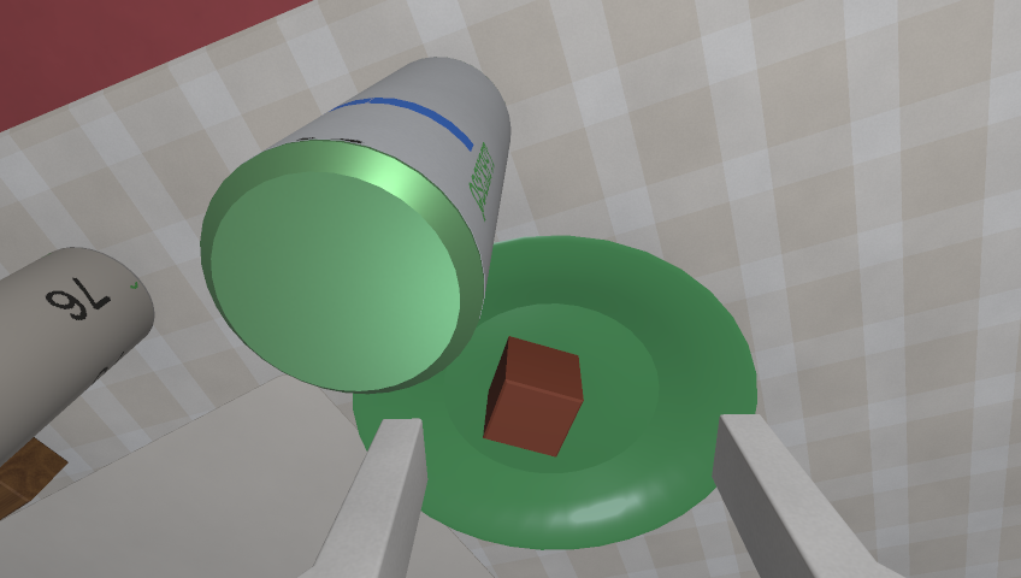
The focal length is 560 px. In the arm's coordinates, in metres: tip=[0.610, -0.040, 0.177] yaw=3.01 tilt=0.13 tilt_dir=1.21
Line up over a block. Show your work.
Block: pixel (533, 397)
Going straight down, the gripper lands at: (555, 253)
Gap right in the image ≈ -0.009 m
Gap up in the image ≈ -0.057 m
Image right, in the arm's axes = (cos(yaw), sin(yaw)) = (cos(3.01), sin(3.01)) = (-0.991, 0.131)
Image up, in the arm's axes = (-sin(yaw), cos(yaw)) = (-0.131, -0.991)
Move = gap right × image right + gap up × image up = -0.009 × (-0.991, 0.131) + (-0.057) × (-0.131, -0.991) = (0.016, 0.055) m
Target = tip + move = (0.610, -0.040) + (0.016, 0.055) = (0.626, 0.015) m
Length of the move = √(0.016² + 0.055²) = 0.057 m
Lined up to begin with (within 0.02 m)? 0.057 ≥ 0.02, so no
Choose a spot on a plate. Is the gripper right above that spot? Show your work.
Plate: pixel (626, 418)
Going straight down, the gripper lands at: (555, 253)
Gap right in the image ≈ 0.037 m
Gap up in the image ≈ -0.098 m
Image right, in the arm's axes = (cos(yaw), sin(yaw)) = (cos(3.01), sin(3.01)) = (-0.991, 0.131)
Image up, in the arm's axes = (-sin(yaw), cos(yaw)) = (-0.131, -0.991)
Move = gap right × image right + gap up × image up = 0.037 × (-0.991, 0.131) + (-0.098) × (-0.131, -0.991) = (-0.024, 0.102) m
Target = tip + move = (0.610, -0.040) + (-0.024, 0.102) = (0.586, 0.062) m
Length of the move = √((-0.024)² + 0.102²) = 0.105 m
Lined up (within 0.02 m)? 0.105 ≥ 0.02, so no
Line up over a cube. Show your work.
Cube: pixel (27, 475)
Going straight down, the gripper lands at: (555, 253)
Gap right in the image ≈ -0.280 m
Gap up in the image ≈ -0.126 m
Image right, in the arm's axes = (cos(yaw), sin(yaw)) = (cos(3.01), sin(3.01)) = (-0.991, 0.131)
Image up, in the arm's axes = (-sin(yaw), cos(yaw)) = (-0.131, -0.991)
Move = gap right × image right + gap up × image up = -0.280 × (-0.991, 0.131) + (-0.126) × (-0.131, -0.991) = (0.294, 0.088) m
Target = tip + move = (0.610, -0.040) + (0.294, 0.088) = (0.904, 0.048) m
Length of the move = √(0.294² + 0.088²) = 0.307 m
Lined up to begin with (within 0.02 m)? 0.307 ≥ 0.02, so no
